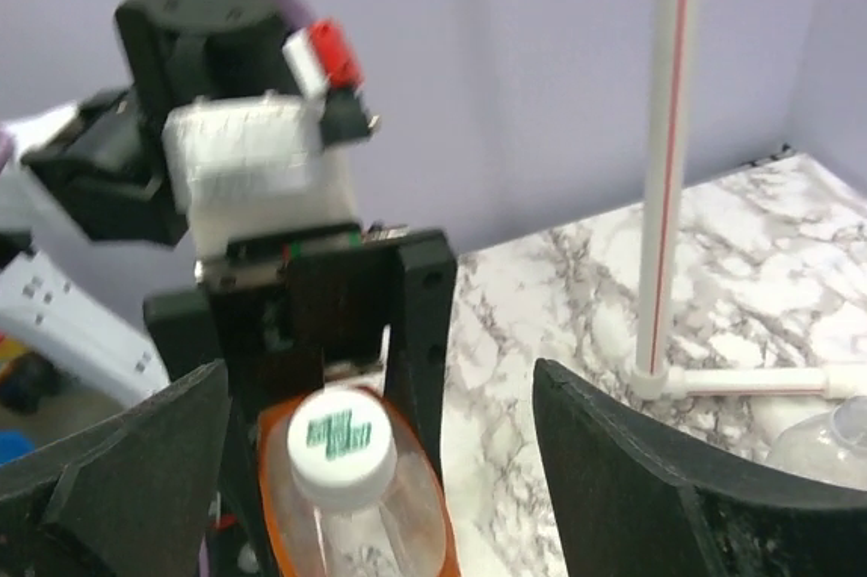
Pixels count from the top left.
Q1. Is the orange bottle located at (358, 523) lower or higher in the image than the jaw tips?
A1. lower

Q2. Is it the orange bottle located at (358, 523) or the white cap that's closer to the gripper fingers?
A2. the white cap

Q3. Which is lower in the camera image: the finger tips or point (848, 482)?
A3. point (848, 482)

